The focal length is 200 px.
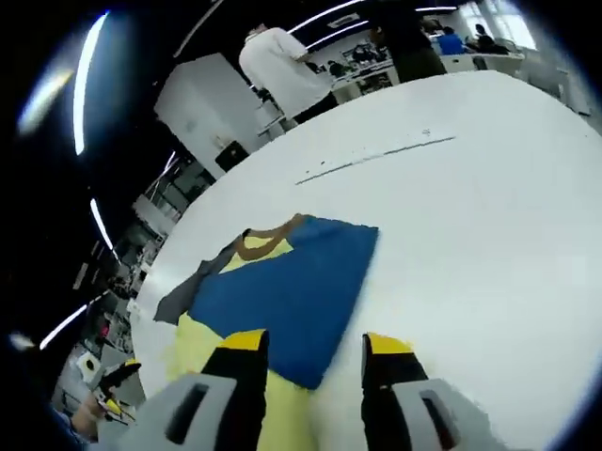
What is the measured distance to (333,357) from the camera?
132 millimetres

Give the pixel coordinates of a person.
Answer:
(277, 66)

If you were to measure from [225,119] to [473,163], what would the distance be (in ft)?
9.124

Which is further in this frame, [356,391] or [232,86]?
[232,86]

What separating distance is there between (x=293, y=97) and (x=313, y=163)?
3.357ft

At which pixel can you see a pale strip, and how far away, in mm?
(376, 155), 284 mm

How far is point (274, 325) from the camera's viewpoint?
0.174m

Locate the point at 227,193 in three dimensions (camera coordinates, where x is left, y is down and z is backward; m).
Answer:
(0.343, -0.191, -0.741)

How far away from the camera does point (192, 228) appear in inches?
30.65

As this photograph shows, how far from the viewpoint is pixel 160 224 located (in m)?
4.246

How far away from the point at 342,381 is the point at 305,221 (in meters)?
0.193

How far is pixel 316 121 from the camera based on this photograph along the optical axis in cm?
72.7

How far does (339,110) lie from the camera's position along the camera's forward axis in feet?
2.194

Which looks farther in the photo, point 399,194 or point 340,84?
point 340,84

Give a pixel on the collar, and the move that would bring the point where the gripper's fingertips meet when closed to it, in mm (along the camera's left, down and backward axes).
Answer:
(268, 239), offset (74, -57, -156)

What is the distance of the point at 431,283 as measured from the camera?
0.127 metres

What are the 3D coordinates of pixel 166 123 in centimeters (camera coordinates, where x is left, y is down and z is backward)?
(235.0, -189.9, -215.6)

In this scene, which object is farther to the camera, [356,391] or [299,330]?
[299,330]

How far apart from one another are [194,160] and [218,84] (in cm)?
141.8

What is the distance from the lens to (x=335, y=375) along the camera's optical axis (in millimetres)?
122
